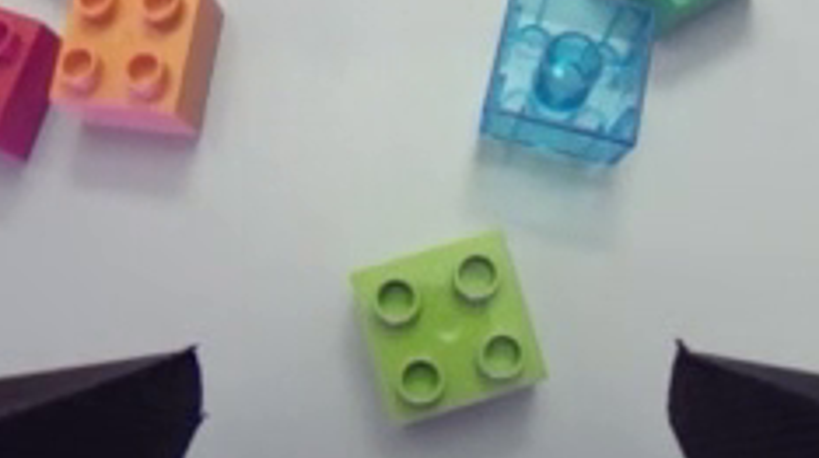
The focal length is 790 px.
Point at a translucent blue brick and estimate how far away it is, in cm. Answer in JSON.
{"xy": [561, 106], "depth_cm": 16.0}
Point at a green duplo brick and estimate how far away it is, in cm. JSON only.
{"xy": [439, 298], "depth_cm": 15.2}
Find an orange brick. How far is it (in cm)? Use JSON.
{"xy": [141, 26], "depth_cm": 16.5}
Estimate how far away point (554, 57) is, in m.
0.160
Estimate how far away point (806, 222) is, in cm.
17.5
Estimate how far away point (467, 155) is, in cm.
17.8
